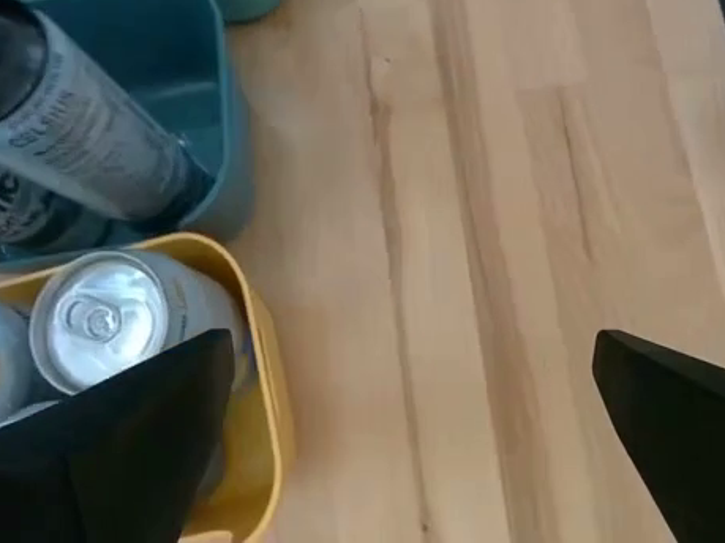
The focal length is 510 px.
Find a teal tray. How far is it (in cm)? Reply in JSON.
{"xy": [165, 62], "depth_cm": 32.7}
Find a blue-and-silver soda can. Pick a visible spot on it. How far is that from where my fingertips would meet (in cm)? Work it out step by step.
Where the fingertips would meet: at (426, 353), depth ≈ 11.0 cm
Blue-and-silver soda can: at (7, 87), depth ≈ 17.9 cm
Ahead = object depth - fingertip depth = 17.9 - 11.0 = 6.9 cm
Right of the fingertips ≈ -14.1 cm
Down from the fingertips ≈ -8.1 cm
Total distance = √(ahead² + right² + down²) = √(6.9² + (-14.1)² + (-8.1)²) = 17.7 cm
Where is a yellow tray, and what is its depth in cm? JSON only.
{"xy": [236, 512], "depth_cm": 27.8}
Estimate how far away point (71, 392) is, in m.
0.187
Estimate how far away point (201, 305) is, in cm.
20.8
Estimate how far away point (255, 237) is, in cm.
32.2
